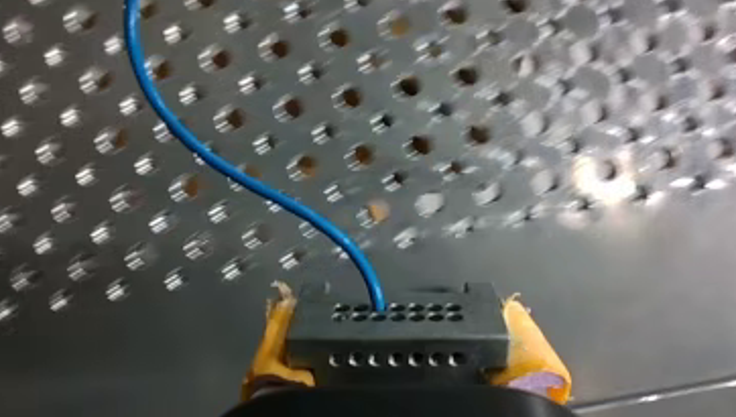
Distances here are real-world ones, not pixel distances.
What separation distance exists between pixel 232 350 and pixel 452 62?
0.402ft

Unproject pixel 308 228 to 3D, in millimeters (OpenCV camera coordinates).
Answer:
(-20, 7, 208)

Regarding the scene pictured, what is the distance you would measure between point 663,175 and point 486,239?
6.3cm

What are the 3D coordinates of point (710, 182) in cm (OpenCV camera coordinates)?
(11.6, -0.9, 20.5)

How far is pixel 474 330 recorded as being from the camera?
0.109 meters

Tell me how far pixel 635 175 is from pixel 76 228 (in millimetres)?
189

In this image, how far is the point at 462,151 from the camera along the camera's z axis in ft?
0.675

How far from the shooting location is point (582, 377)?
0.208 meters

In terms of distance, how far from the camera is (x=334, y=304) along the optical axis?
0.118 m

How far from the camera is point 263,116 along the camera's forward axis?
0.677ft

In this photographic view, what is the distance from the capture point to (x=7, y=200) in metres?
0.209

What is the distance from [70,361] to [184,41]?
0.376 ft

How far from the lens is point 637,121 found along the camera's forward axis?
20.4 centimetres

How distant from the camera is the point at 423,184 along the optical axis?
0.677 ft

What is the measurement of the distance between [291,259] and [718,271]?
14.6 cm

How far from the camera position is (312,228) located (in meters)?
0.208

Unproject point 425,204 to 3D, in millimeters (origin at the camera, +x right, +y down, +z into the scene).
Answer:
(20, -1, 207)

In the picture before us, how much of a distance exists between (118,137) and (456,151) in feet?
0.368
